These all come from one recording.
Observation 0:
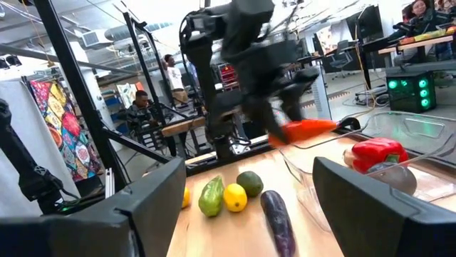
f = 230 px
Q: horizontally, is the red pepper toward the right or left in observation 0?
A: right
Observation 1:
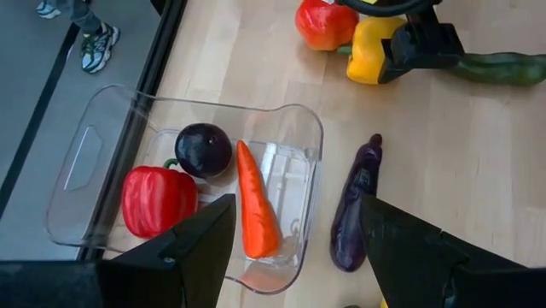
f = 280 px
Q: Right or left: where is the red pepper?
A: left
